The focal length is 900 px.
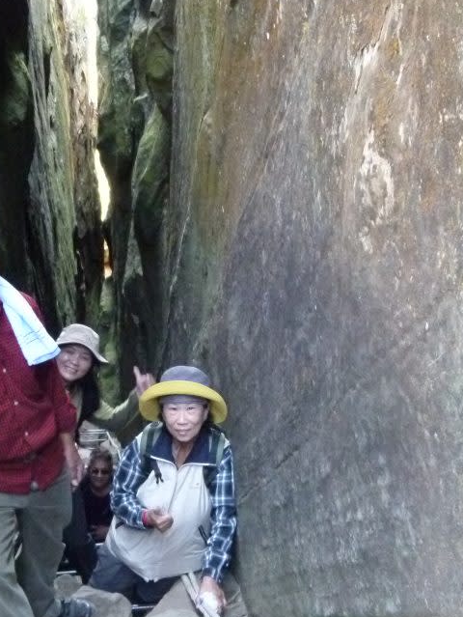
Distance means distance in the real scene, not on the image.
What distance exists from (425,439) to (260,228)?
204 centimetres

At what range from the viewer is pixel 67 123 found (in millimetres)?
18191

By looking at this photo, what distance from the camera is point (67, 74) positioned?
61.1 ft

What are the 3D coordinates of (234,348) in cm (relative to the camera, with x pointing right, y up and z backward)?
(2, -22, -499)

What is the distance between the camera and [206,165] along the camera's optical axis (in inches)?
227

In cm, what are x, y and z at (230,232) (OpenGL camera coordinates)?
(-1, 42, -499)

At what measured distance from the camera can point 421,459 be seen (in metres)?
2.30

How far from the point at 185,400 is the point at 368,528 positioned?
2.11 meters

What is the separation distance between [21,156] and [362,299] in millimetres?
8348

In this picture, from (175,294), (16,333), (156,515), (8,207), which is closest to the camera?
(16,333)

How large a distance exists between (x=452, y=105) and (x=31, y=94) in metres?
9.28

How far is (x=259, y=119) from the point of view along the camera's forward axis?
4.17 metres

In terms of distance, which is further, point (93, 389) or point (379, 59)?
point (93, 389)

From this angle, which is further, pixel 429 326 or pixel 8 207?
pixel 8 207

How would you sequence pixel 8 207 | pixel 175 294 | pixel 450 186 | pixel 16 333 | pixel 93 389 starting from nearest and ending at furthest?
pixel 450 186 < pixel 16 333 < pixel 93 389 < pixel 175 294 < pixel 8 207

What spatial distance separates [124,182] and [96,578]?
8543 millimetres

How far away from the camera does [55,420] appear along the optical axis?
11.8 feet

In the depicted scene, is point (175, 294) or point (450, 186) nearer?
point (450, 186)

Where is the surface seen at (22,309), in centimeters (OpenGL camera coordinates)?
(-80, 0, -339)

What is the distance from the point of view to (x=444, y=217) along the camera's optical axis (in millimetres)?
2115

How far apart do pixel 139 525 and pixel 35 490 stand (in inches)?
51.3

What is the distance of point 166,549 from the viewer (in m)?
4.84

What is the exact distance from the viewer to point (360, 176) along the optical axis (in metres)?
2.69
